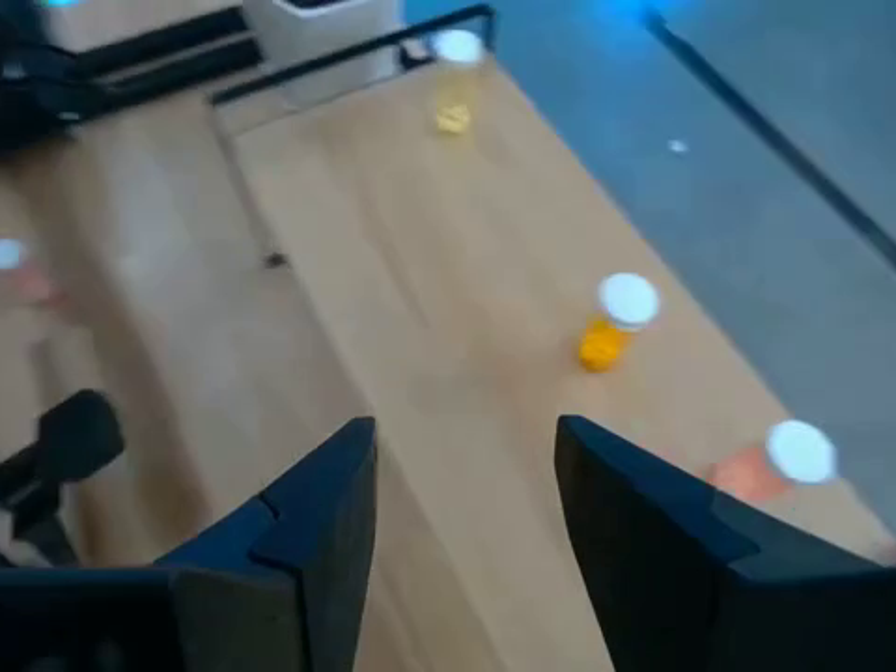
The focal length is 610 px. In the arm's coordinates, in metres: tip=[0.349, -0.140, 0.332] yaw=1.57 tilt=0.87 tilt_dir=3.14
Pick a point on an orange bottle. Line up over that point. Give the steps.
Orange bottle: at (628, 297)
Where the gripper would land: (433, 610)
Error right in the image ≈ 0.086 m
Error up in the image ≈ 0.114 m
Image right, in the arm's axes = (cos(yaw), sin(yaw)) = (cos(1.57), sin(1.57)) = (0.001, 1.000)
Image up, in the arm's axes = (-sin(yaw), cos(yaw)) = (-1.000, 0.001)
Move = error right · image right + error up · image up = 0.086 · (0.001, 1.000) + 0.114 · (-1.000, 0.001) = (-0.114, 0.086) m
Goal = tip + move = (0.349, -0.140) + (-0.114, 0.086) = (0.235, -0.054) m
Distance to move = √((-0.114)² + 0.086²) = 0.143 m
Already lined up (within 0.02 m)? 0.143 ≥ 0.02, so no
